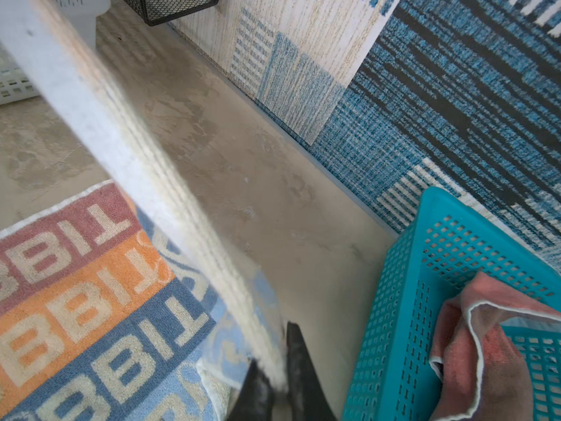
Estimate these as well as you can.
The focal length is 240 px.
Figure out whether point (219,164) or point (170,330) is nearer the camera.
Point (170,330)
What's the distance from my viewpoint to the coral-orange towel at (476,358)? Measure in cm.
About 25.2 cm
Please tell me the depth of point (271,196) as seen from the camera. Measure in cm.
About 33.5 cm
I need to know: is point (401,383) over 11 cm from the camera?
Yes
